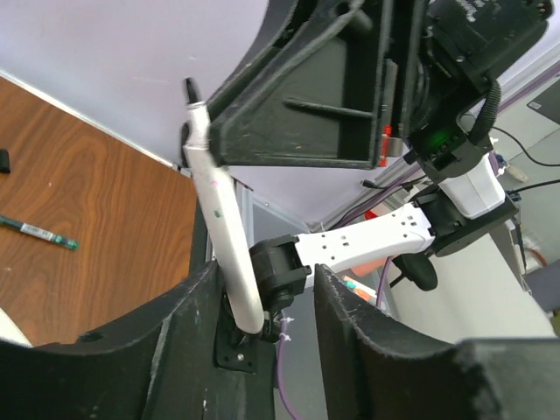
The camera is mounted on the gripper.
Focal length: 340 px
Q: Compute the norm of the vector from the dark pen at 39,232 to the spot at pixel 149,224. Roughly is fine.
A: approx 149 millimetres
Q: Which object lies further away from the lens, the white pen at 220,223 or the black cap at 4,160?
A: It would be the black cap.
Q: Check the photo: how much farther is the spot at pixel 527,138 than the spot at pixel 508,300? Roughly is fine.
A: 361 millimetres.
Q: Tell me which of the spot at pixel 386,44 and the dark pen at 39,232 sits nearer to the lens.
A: Pretty sure it's the spot at pixel 386,44.
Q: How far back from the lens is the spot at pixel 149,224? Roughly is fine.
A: The camera is 513 millimetres from the spot at pixel 149,224.
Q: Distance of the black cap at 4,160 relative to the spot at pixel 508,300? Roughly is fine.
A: Looks like 2432 millimetres.
